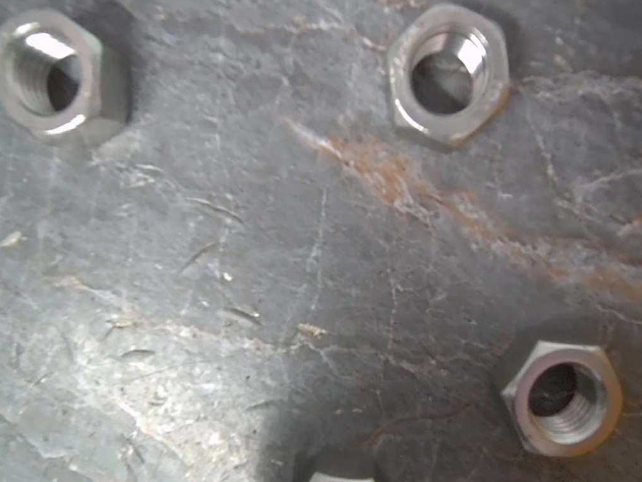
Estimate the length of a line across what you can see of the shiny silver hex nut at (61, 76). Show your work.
True size ≈ 2.3 cm
Edge pixels: (27, 128), (91, 33)
Size in pixels = sqrt((91 - 27)^2 + (128 - 33)^2) = 115 px
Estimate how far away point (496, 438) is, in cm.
10.7
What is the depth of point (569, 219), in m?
0.100
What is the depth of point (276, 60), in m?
0.098
